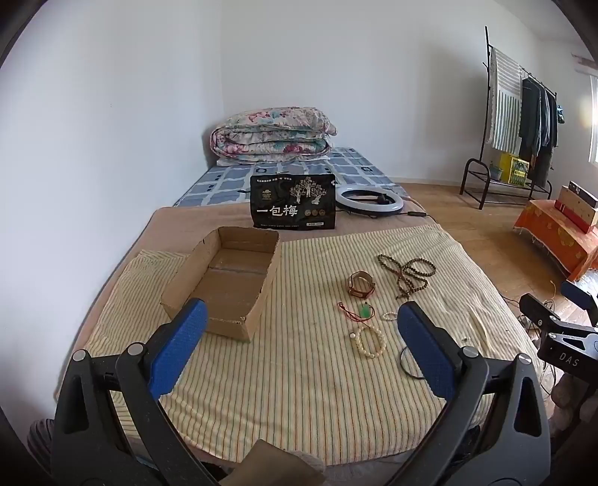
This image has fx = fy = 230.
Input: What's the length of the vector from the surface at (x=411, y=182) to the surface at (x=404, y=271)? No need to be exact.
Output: I get 1.80 m.
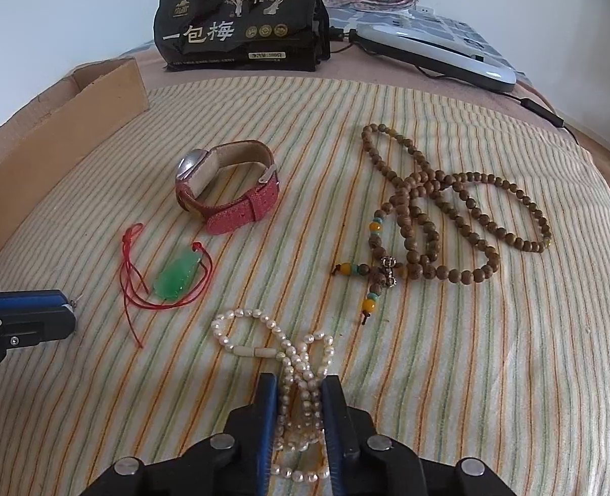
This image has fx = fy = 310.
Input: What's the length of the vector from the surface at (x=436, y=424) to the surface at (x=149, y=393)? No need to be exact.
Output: I get 0.12 m.
